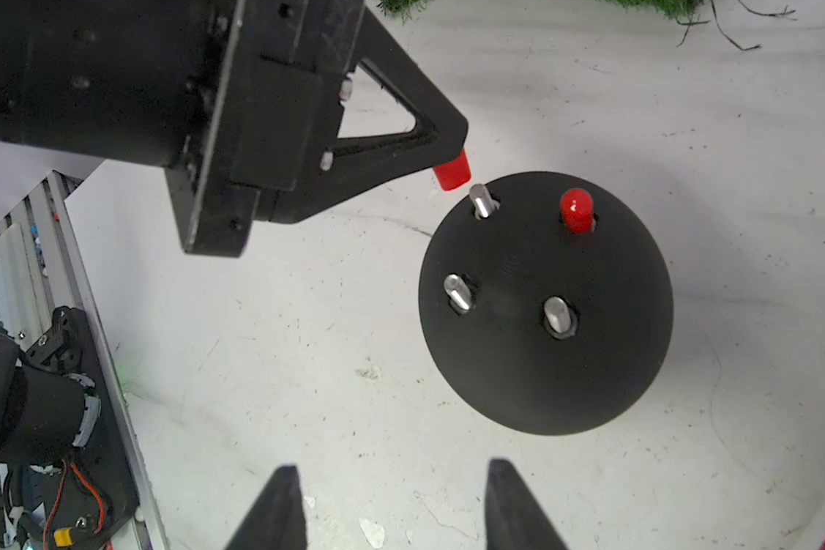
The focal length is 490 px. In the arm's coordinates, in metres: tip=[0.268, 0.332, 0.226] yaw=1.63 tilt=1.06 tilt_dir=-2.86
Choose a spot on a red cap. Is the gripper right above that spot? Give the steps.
Red cap: at (575, 209)
Spot straight below the gripper: (532, 520)
Offset right in the image ≈ 0.048 m
Offset up in the image ≈ 0.093 m
Image right, in the arm's axes = (cos(yaw), sin(yaw)) = (cos(1.63), sin(1.63)) = (-0.059, 0.998)
Image up, in the arm's axes = (-sin(yaw), cos(yaw)) = (-0.998, -0.059)
Move = offset right · image right + offset up · image up = 0.048 · (-0.059, 0.998) + 0.093 · (-0.998, -0.059) = (-0.096, 0.042) m
Goal = tip + move = (0.268, 0.332) + (-0.096, 0.042) = (0.172, 0.374) m
Length of the move = √((-0.096)² + 0.042²) = 0.105 m
Lined up (within 0.02 m)? 0.105 ≥ 0.02, so no
